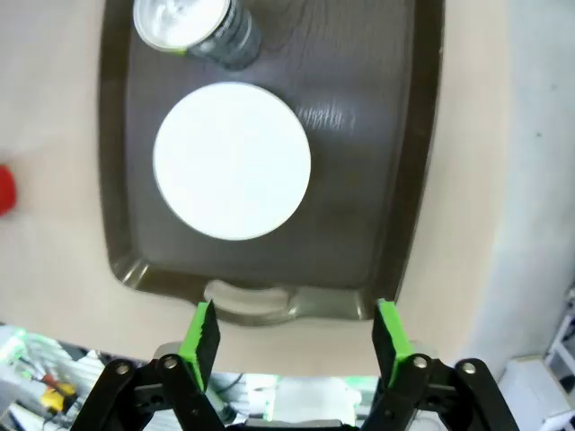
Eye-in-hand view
Locate a can and estimate the distance from the camera (cm). If something is missing from the image, reply not visible. -> [193, 27], 13.4 cm
Along the viewing direction, how far away is the surface at [60, 294]? -> 35.7 cm
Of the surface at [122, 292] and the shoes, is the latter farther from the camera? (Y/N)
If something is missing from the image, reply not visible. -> not visible
